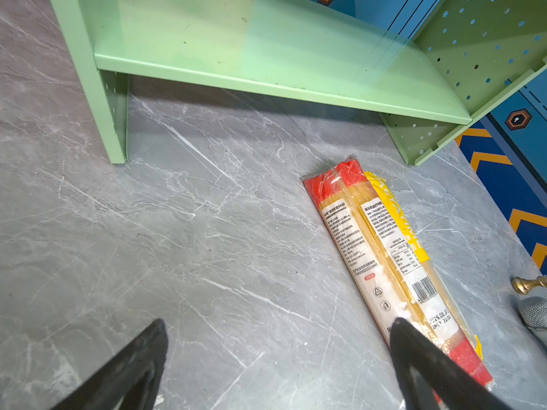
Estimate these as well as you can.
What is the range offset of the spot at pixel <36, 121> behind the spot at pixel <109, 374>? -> 18.1 cm
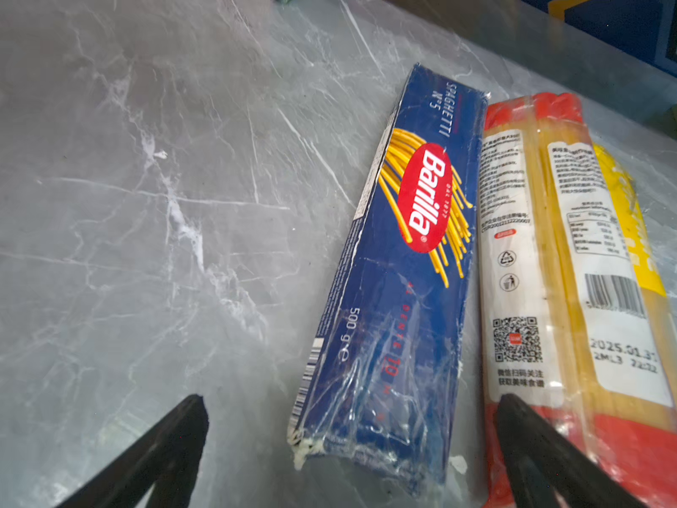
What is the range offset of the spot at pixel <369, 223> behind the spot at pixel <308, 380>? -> 3.0 cm
